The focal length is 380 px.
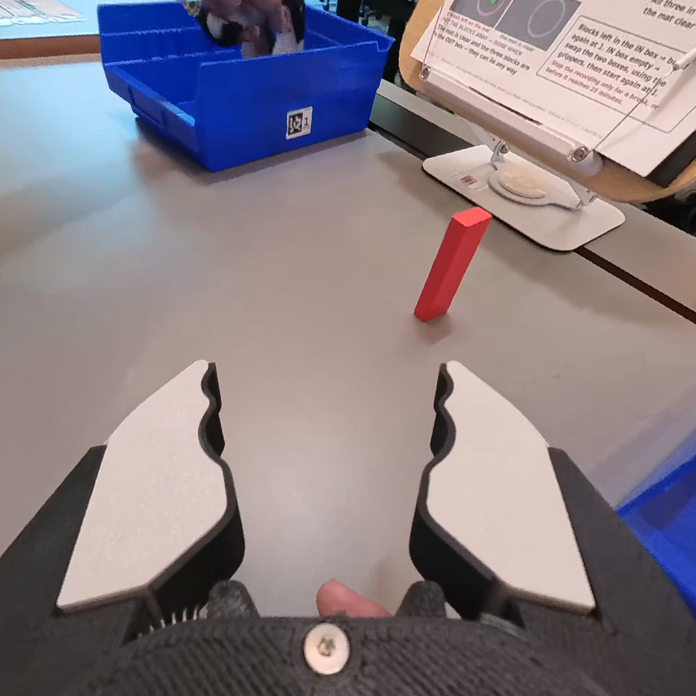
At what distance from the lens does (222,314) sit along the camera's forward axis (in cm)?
30.6

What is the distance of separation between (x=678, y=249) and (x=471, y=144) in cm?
30.5

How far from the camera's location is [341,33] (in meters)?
0.569

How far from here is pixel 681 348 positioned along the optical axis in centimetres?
36.3

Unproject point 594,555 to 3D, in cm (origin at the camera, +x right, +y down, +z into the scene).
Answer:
(4.2, 3.6, 6.5)

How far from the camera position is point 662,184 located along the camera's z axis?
0.321 m

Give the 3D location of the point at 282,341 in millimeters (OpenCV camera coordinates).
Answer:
(-53, -2, 296)

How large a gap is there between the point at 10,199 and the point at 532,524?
1.631 ft

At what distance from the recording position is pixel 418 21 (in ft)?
1.502

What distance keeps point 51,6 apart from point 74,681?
1.070 m

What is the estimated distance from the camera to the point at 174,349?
27.5 cm

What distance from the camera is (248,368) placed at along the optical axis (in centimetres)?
27.4

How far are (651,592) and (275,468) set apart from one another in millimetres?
195

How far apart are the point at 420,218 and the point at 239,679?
0.456 m

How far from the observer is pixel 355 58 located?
495 mm

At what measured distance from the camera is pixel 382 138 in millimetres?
585

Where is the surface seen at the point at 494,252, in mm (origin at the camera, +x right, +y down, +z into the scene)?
(153, -97, 425)

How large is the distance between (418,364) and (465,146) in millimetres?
445
